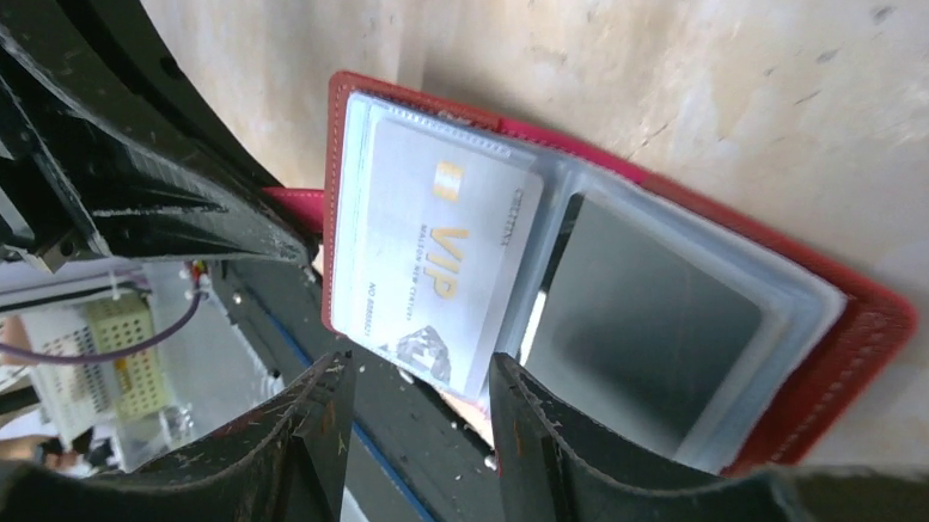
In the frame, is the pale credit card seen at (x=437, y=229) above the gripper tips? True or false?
True.
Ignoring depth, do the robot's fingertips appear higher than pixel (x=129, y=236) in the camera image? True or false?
False.
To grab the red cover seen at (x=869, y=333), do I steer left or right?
Right.
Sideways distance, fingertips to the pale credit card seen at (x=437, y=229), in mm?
Right: 6 mm.
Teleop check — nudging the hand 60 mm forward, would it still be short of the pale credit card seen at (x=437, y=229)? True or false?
False.
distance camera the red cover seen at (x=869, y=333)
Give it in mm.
93 mm.
